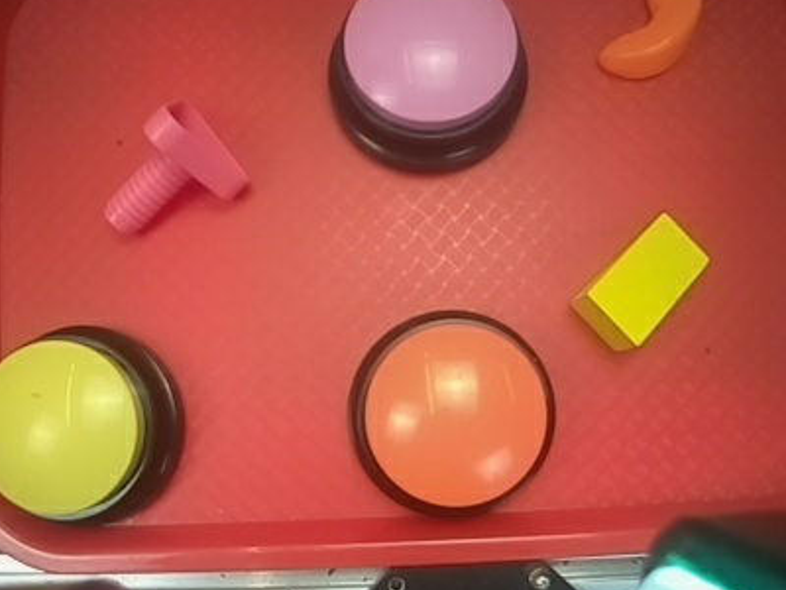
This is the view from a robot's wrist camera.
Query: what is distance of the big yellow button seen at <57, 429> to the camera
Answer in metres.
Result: 0.247 m
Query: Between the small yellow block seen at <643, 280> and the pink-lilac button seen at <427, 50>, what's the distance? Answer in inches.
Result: 5.1 in
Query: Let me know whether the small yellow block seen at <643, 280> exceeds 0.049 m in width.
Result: no
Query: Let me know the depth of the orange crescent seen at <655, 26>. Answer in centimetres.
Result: 28.2 cm
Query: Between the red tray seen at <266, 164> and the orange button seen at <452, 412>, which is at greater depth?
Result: the red tray
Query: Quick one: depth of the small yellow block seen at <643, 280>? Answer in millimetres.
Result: 269 mm
